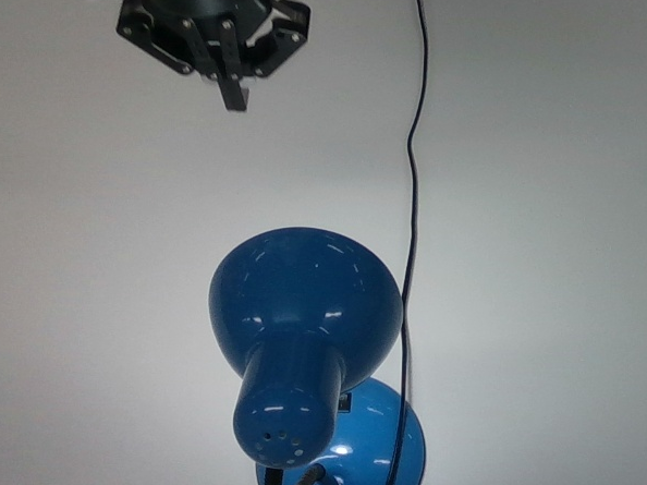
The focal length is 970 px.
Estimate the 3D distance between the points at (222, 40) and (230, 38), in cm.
0.8
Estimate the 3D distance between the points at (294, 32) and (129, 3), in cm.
11.4
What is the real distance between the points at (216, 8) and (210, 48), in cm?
7.3
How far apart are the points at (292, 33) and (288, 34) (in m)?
0.004
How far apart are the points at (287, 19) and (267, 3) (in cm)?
1.9
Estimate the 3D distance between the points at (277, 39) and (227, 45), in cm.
3.3
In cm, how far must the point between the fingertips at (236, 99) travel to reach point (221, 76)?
3.7
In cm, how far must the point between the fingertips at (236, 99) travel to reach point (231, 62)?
5.9
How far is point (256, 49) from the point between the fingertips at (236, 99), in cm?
5.9
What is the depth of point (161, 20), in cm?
63.9
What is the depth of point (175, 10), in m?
0.593
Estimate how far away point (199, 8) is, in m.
0.591
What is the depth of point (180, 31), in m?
0.635
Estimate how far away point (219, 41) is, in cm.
65.5
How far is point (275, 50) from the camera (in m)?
0.660
